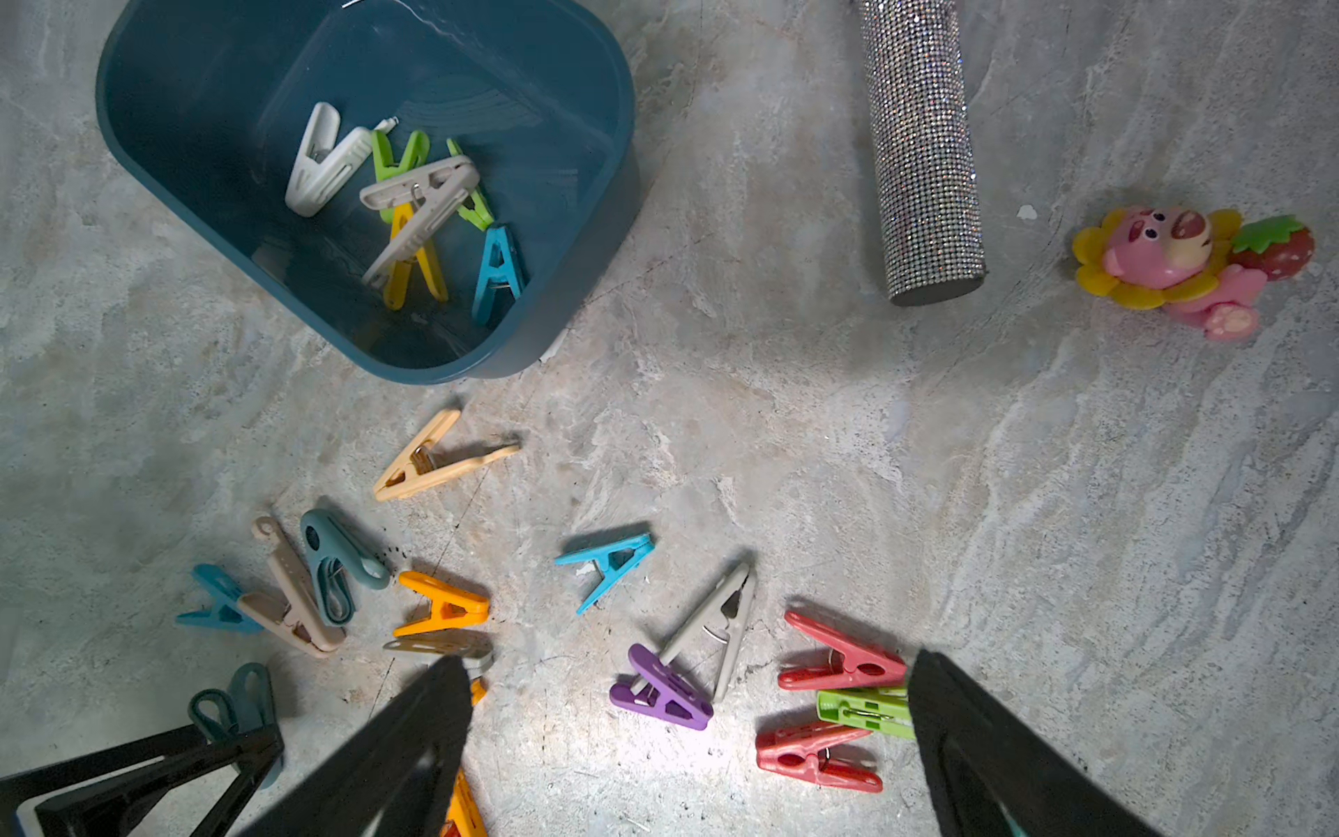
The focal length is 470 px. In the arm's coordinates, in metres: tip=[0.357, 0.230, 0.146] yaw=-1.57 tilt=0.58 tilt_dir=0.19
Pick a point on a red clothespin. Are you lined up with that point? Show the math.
Red clothespin: pixel (792, 751)
Where the gripper would land: (711, 556)
Error right in the picture ≈ 0.037 m
Error up in the picture ≈ -0.078 m
Picture right, in the arm's axes = (cos(yaw), sin(yaw)) = (cos(-1.57), sin(-1.57)) = (0.001, -1.000)
Picture up, in the arm's axes = (-sin(yaw), cos(yaw)) = (1.000, 0.001)
Move = error right × picture right + error up × picture up = 0.037 × (0.001, -1.000) + (-0.078) × (1.000, 0.001) = (-0.078, -0.037) m
New position = tip + move = (0.357, 0.230) + (-0.078, -0.037) = (0.279, 0.193) m
Distance to move = √((-0.078)² + (-0.037)²) = 0.086 m
Lined up (within 0.02 m)? 0.086 ≥ 0.02, so no
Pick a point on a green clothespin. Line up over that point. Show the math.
Green clothespin: pixel (876, 710)
Where the gripper would land: (711, 556)
Error right in the picture ≈ 0.073 m
Error up in the picture ≈ -0.056 m
Picture right, in the arm's axes = (cos(yaw), sin(yaw)) = (cos(-1.57), sin(-1.57)) = (0.001, -1.000)
Picture up, in the arm's axes = (-sin(yaw), cos(yaw)) = (1.000, 0.001)
Move = error right × picture right + error up × picture up = 0.073 × (0.001, -1.000) + (-0.056) × (1.000, 0.001) = (-0.056, -0.073) m
New position = tip + move = (0.357, 0.230) + (-0.056, -0.073) = (0.301, 0.157) m
Distance to move = √((-0.056)² + (-0.073)²) = 0.092 m
Lined up before moving (within 0.02 m)? 0.092 ≥ 0.02, so no
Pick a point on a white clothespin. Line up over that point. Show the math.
White clothespin: pixel (328, 164)
Where the gripper would land: (711, 556)
Error right in the picture ≈ -0.207 m
Error up in the picture ≈ 0.190 m
Picture right, in the arm's axes = (cos(yaw), sin(yaw)) = (cos(-1.57), sin(-1.57)) = (0.001, -1.000)
Picture up, in the arm's axes = (-sin(yaw), cos(yaw)) = (1.000, 0.001)
Move = error right × picture right + error up × picture up = -0.207 × (0.001, -1.000) + 0.190 × (1.000, 0.001) = (0.190, 0.207) m
New position = tip + move = (0.357, 0.230) + (0.190, 0.207) = (0.547, 0.437) m
Distance to move = √(0.190² + 0.207²) = 0.281 m
Lined up before moving (within 0.02 m)? 0.281 ≥ 0.02, so no
